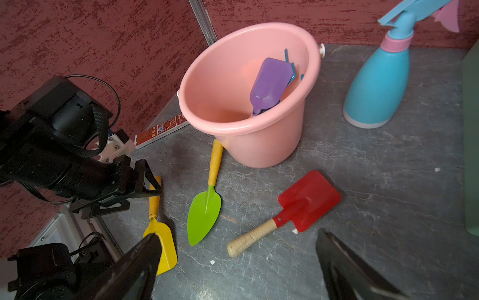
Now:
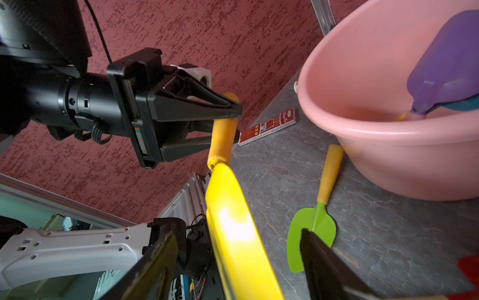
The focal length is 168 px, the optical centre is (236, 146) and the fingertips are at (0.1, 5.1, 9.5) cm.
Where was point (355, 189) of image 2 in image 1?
[232, 170]
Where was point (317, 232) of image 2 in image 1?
[209, 209]
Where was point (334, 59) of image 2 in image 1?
[206, 76]
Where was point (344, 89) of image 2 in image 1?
[217, 99]
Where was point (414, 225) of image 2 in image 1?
[261, 184]
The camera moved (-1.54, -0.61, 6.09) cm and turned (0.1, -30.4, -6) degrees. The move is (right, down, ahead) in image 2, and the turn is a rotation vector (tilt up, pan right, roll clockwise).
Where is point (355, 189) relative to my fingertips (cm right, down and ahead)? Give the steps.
Match in image 1: (232, 170)
Lens distortion: small
Corrected for the turn = (232, 170) rotated by (-0.1, 30.4, 6) degrees = (326, 178)
Disparity in x = 326 - 355 = -29 px
Pixels from centre = 326 - 236 = 90 px
Depth = (focal length * move right - pixels from centre * move ahead) / disparity = (168 * (-1.54) - 90 * 6.09) / (-29) = (-258.72 - 548.1) / (-29) = -806.82 / (-29) = 27.8 cm
Right of the camera ≈ 19.8 cm
Down from the camera ≈ 6.7 cm
From the fingertips = (right, down, depth) - fingertips = (19.8, 6.7, 27.8) - (0.1, 5.1, 9.5) = (19.7, 1.6, 18.3) cm
Would closing now pinch that exact spot? no
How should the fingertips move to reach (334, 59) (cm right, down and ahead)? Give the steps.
Match in image 1: (206, 76)
Lens distortion: small
Corrected for the turn = (206, 76) rotated by (-0.1, 30.4, 6) degrees = (306, 74)
Disparity in x = 306 - 334 = -28 px
Pixels from centre = 306 - 236 = 70 px
Depth = (focal length * move right - pixels from centre * move ahead) / disparity = (168 * (-1.54) - 70 * 6.09) / (-28) = (-258.72 - 426.3) / (-28) = -685.02 / (-28) = 24.5 cm
Right of the camera ≈ 14.3 cm
Down from the camera ≈ -11.8 cm
From the fingertips = (right, down, depth) - fingertips = (14.3, -11.8, 24.5) - (0.1, 5.1, 9.5) = (14.2, -16.9, 15.0) cm
Would closing now pinch that exact spot? no
